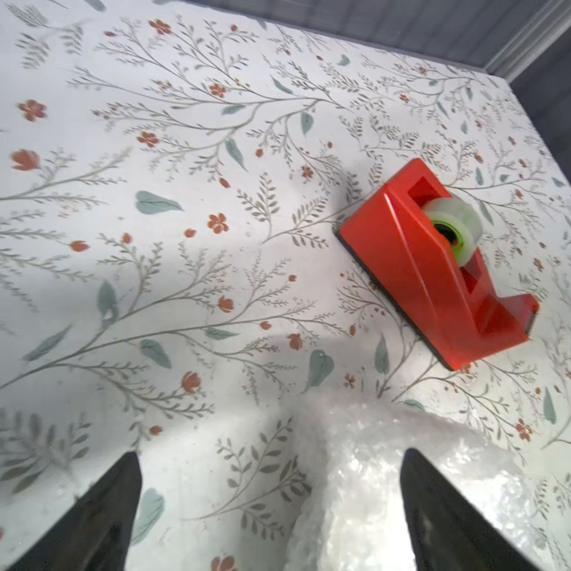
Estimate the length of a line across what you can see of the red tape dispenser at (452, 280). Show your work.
Physical span ≈ 14.5 cm
Edges: (378, 190), (509, 349)
Span in pixels = √((509 - 378)² + (349 - 190)²) = 206 px
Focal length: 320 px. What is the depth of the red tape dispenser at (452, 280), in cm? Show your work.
Depth = focal length × physical span / span in pixels = 320 × 14.5 / 206 = 22.5 cm
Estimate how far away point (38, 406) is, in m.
0.164
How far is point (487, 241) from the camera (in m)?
0.370
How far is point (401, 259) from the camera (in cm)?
24.8
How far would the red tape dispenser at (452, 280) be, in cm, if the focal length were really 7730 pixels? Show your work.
Depth = focal length × physical span / span in pixels = 7730 × 14.5 / 206 = 544.1 cm
